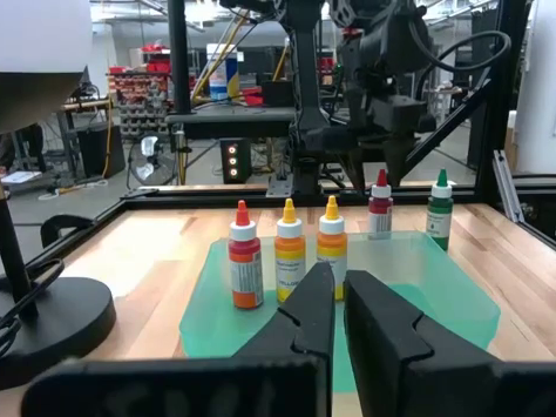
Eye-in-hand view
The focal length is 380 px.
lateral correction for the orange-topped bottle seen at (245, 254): left
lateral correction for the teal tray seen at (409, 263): right
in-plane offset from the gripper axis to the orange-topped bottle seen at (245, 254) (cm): left by 7.9, down by 12.9
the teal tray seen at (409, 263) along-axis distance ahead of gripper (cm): 34.5
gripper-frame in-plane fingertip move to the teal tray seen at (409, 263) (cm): right by 12.2, down by 17.1
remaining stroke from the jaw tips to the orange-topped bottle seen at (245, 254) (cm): 28.6
